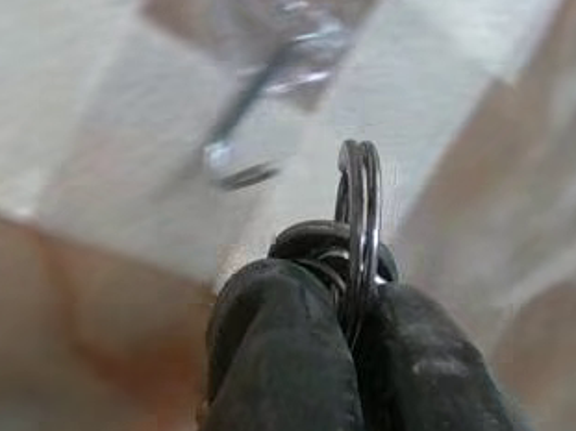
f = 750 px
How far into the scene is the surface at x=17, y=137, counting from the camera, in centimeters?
Roughly 10.5 cm from the viewpoint.

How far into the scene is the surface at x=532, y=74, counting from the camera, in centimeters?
Roughly 14.8 cm from the viewpoint.

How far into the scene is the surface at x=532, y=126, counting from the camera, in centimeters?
Roughly 15.5 cm from the viewpoint.

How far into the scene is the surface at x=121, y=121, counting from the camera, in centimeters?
Roughly 11.1 cm from the viewpoint.

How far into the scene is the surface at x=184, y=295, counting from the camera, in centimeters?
Roughly 13.1 cm from the viewpoint.

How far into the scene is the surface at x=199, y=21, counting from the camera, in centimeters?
Roughly 11.1 cm from the viewpoint.

